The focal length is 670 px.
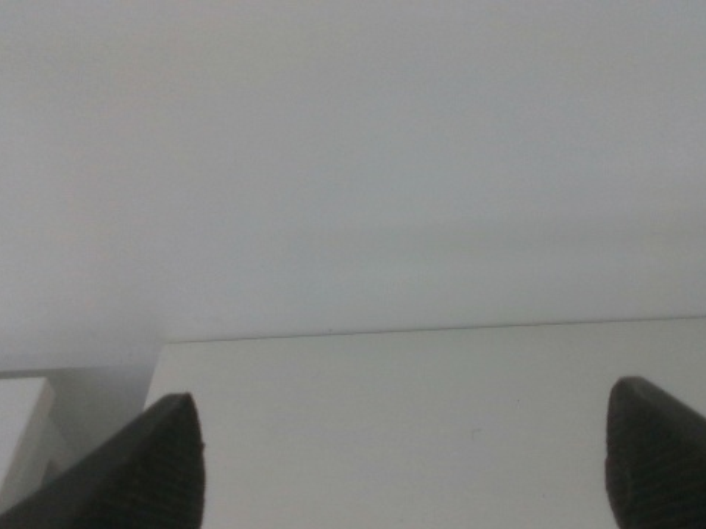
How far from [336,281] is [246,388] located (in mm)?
136

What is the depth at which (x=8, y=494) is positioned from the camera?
59.5 cm

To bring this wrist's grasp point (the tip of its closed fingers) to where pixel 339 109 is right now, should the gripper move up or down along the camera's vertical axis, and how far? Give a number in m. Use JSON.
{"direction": "up", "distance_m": 0.157}

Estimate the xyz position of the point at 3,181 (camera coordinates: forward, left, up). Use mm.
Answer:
(584, 295, 70)

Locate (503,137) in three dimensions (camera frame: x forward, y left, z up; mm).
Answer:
(553, -126, 107)

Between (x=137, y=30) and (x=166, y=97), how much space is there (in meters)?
0.05

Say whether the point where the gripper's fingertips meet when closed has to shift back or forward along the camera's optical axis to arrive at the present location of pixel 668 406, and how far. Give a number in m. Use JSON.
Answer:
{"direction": "back", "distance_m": 0.020}

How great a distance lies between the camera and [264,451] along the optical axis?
0.59m

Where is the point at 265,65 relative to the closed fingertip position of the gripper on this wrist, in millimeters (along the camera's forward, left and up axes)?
(406, 79, 186)

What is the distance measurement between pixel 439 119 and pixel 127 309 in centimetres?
35.7

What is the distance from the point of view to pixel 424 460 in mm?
573

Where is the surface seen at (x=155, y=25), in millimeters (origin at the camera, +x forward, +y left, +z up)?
(510, 147, 179)

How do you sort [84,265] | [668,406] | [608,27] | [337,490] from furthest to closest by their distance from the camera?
[84,265] → [337,490] → [608,27] → [668,406]

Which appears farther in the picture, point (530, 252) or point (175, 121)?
point (530, 252)

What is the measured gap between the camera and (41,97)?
1.782ft

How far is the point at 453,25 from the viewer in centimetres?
50.3

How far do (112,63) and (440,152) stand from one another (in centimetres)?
26.8

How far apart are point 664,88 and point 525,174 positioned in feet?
0.42

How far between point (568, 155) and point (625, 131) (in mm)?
49

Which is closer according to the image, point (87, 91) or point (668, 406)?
point (668, 406)

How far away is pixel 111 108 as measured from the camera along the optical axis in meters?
0.55

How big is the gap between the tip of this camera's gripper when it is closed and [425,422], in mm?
498

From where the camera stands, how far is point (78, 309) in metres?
0.67

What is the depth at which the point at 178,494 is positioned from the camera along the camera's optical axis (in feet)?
0.35

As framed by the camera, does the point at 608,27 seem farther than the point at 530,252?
No

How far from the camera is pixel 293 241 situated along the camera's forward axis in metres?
0.62

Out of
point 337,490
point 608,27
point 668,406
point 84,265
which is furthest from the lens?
point 84,265
